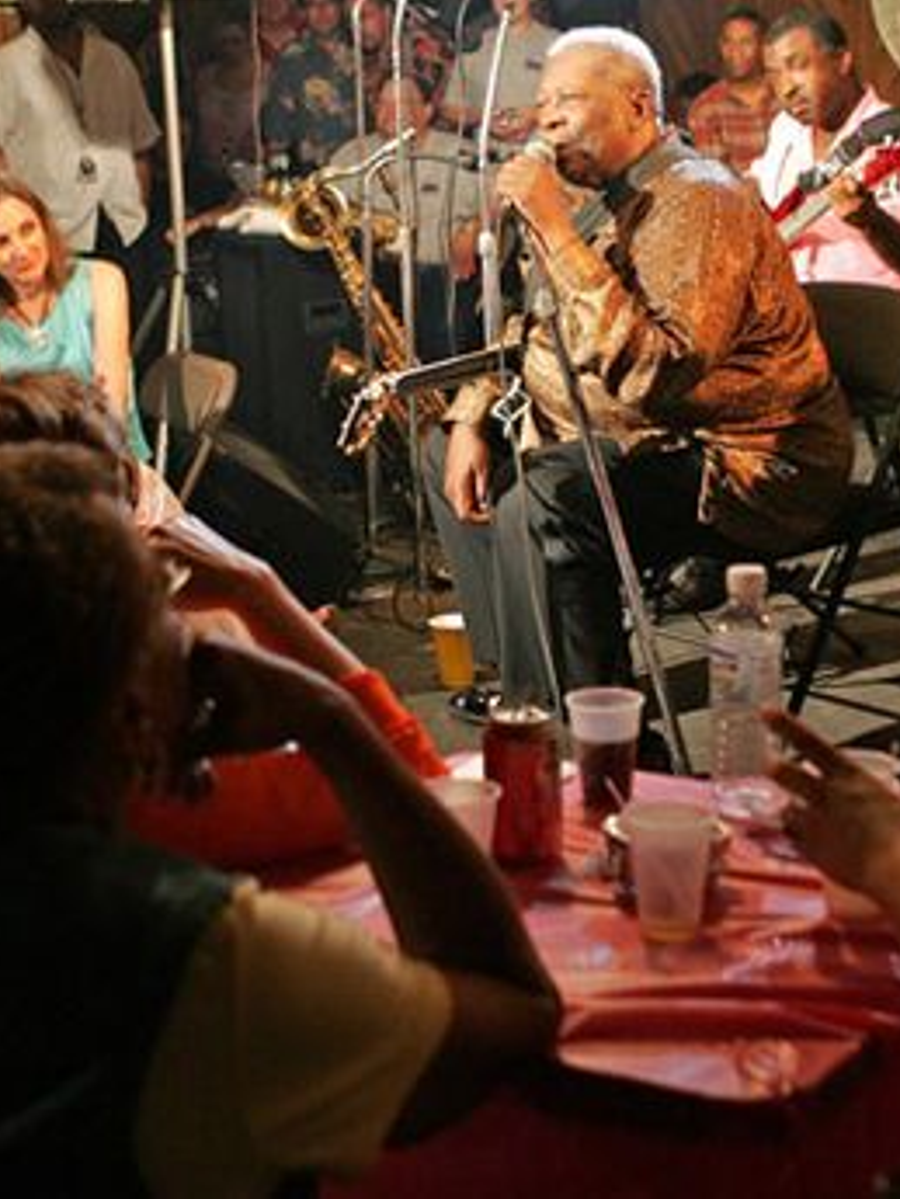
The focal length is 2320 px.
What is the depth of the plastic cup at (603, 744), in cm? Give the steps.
Opposite edges: (601, 687), (600, 817)
Real size ≈ 14.0 cm
Size in the image = √((601 - 600)² + (817 - 687)²) = 130 px
Depth = focal length · real size / size in the image = 2320 · 14.0 / 130 = 249.8 cm
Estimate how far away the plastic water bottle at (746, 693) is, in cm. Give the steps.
Opposite edges: (744, 564), (744, 819)
Real size ≈ 32.3 cm
Size in the image = 819 - 564 = 255 px
Depth = focal length · real size / size in the image = 2320 · 32.3 / 255 = 293.9 cm
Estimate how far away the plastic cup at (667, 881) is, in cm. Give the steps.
Opposite edges: (668, 801), (668, 945)
Real size ≈ 13.1 cm
Size in the image = 945 - 801 = 144 px
Depth = focal length · real size / size in the image = 2320 · 13.1 / 144 = 211.1 cm
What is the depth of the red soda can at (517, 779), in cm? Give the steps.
Opposite edges: (519, 705), (527, 873)
Real size ≈ 17.0 cm
Size in the image = √((527 - 519)² + (873 - 705)²) = 168 px
Depth = focal length · real size / size in the image = 2320 · 17.0 / 168 = 234.8 cm
